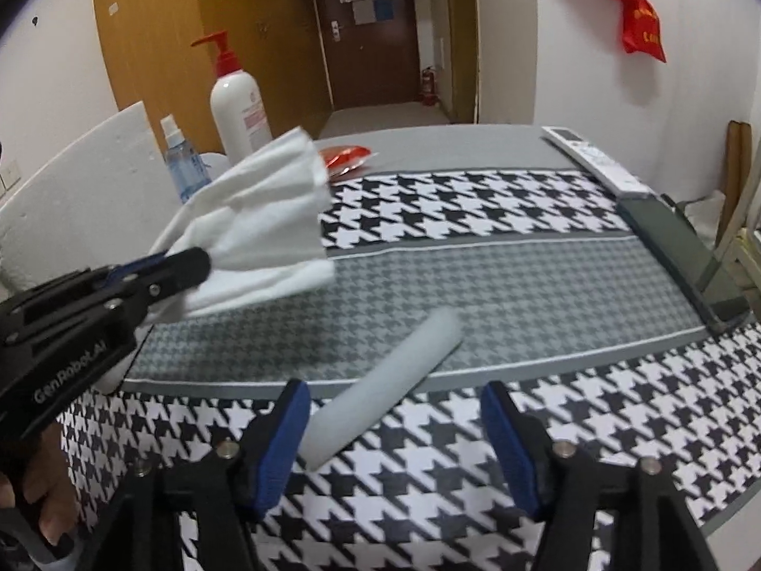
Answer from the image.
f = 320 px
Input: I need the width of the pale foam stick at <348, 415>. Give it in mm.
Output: 21 millimeters.
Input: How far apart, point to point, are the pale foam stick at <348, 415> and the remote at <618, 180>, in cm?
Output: 34.2 centimeters.
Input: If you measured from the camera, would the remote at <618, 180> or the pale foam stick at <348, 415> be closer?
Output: The pale foam stick.
